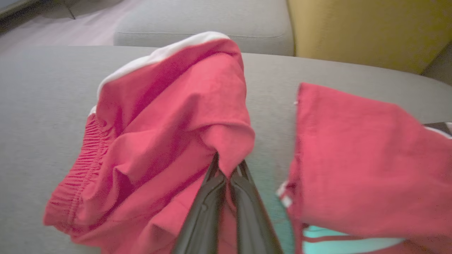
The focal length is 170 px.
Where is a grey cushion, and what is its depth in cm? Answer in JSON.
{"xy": [162, 21], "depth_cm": 50.0}
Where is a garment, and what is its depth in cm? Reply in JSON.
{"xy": [366, 189], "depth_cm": 11.9}
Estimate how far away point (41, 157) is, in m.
0.19
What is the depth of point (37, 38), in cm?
137.2
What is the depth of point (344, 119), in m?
0.16
